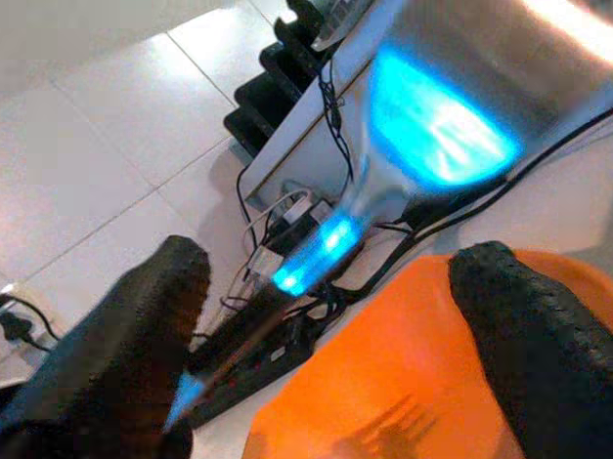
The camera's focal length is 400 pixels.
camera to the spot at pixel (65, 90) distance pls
Maybe 29.9 inches.
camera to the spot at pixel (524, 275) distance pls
Maybe 3.1 inches.
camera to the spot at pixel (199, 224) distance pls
Maybe 31.1 inches.
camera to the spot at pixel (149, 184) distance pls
Maybe 30.2 inches.
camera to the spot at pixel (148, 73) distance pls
Maybe 33.5 inches.
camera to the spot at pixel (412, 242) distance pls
Maybe 18.3 inches.
